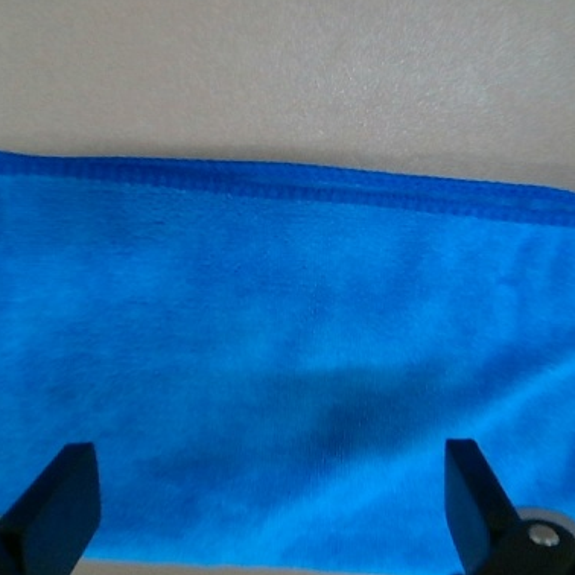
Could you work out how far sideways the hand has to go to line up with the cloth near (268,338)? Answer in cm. 0.4 centimeters left
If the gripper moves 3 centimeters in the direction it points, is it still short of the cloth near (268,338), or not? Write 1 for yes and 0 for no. 1
